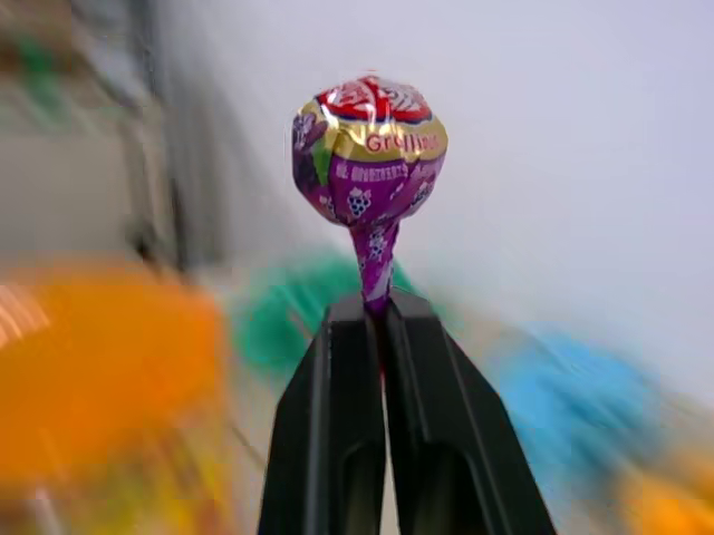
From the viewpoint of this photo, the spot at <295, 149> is 88 mm away.
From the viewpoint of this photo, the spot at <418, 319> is 82 mm away.
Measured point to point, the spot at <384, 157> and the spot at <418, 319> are 30 mm apart.
